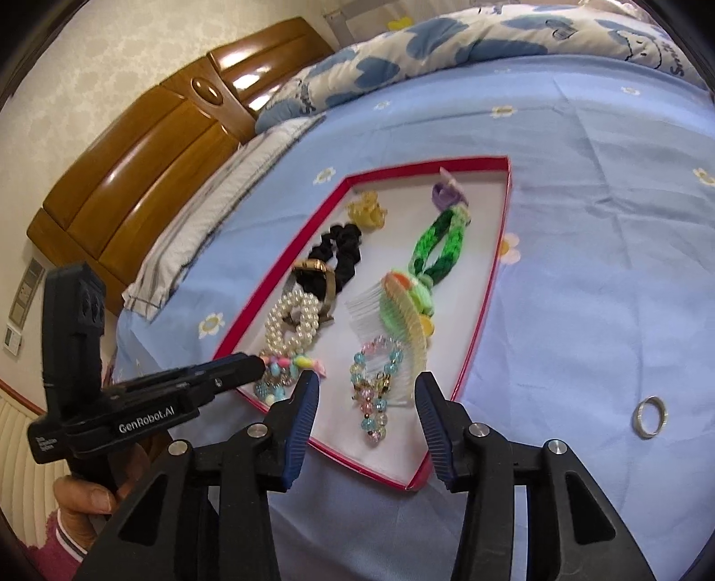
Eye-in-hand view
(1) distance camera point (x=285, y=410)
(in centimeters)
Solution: 8.9 centimeters
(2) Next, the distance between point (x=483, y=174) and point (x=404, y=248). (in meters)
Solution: 0.121 meters
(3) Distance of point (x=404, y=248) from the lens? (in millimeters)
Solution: 245 millimeters
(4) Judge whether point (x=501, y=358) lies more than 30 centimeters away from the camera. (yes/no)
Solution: no
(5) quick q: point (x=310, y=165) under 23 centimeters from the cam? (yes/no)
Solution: no
